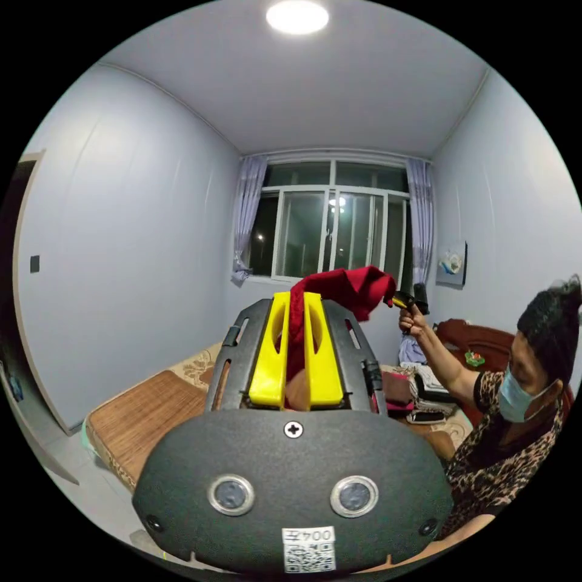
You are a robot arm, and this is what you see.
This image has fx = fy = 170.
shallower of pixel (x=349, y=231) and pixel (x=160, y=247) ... Pixel (x=160, y=247)
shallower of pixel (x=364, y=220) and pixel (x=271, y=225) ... Pixel (x=364, y=220)
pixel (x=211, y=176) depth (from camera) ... 1.82 m
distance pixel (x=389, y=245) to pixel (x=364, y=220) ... 0.52 m
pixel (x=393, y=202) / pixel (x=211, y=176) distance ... 2.63 m
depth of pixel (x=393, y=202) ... 2.02 m
